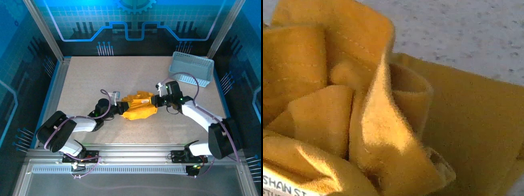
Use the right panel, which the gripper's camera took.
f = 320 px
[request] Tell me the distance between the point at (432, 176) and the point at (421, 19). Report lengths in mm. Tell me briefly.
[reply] The Euclidean distance from the point at (432, 176) to the point at (421, 19) measures 170 mm.
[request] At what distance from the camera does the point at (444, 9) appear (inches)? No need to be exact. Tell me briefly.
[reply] Along the camera's viewing axis, the point at (444, 9) is 9 in out.
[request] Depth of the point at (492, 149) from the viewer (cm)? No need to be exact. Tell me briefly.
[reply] The estimated depth of the point at (492, 149) from the camera is 17 cm.
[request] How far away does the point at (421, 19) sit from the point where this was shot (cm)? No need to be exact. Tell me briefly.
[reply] Measured from the camera, the point at (421, 19) is 23 cm away.
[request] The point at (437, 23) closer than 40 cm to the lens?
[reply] yes
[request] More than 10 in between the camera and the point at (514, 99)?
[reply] no
